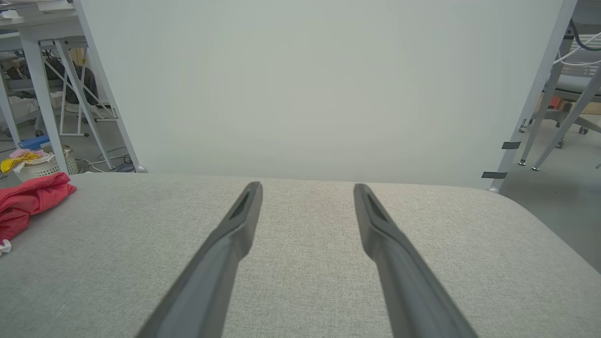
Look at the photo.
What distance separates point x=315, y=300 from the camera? 25.0 cm
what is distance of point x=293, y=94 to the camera 62.9 cm
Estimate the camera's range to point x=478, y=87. 54.9 cm
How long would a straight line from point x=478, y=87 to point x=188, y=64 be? 75.6 cm
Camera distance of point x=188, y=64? 63.5 cm
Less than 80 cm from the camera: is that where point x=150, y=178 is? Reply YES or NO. YES
